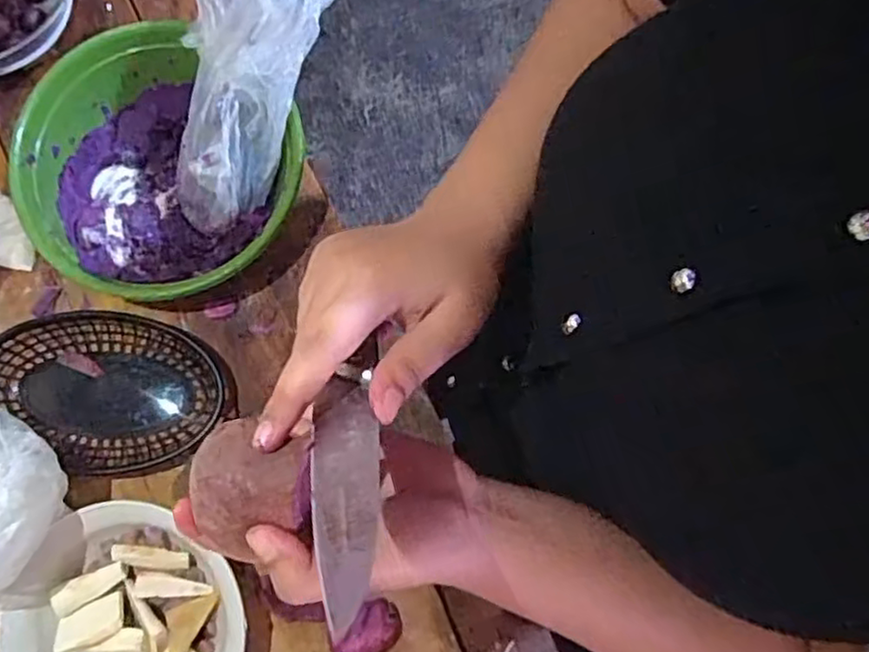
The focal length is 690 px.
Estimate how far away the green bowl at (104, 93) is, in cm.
60.6
